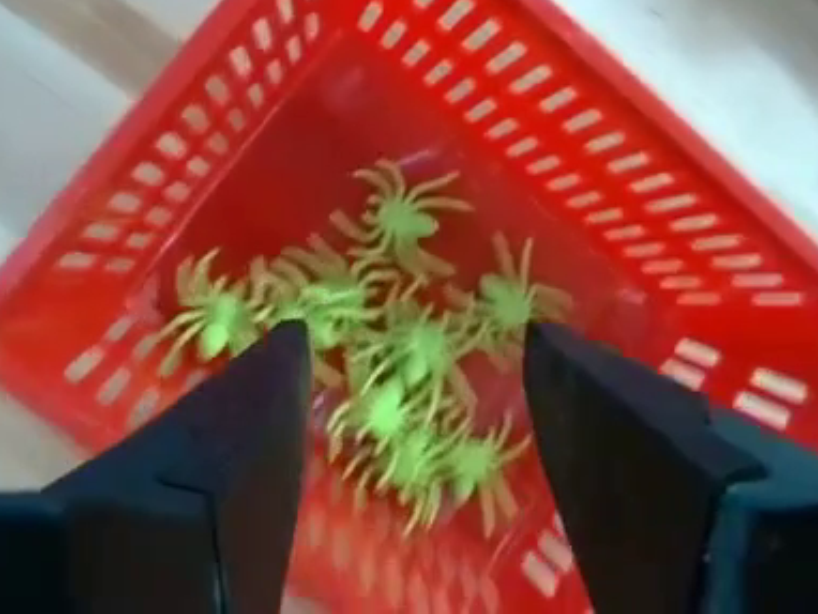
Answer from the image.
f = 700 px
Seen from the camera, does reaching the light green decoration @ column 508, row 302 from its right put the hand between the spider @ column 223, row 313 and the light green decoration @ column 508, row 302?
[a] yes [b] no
b
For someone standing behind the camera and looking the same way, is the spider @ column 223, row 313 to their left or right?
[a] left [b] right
a
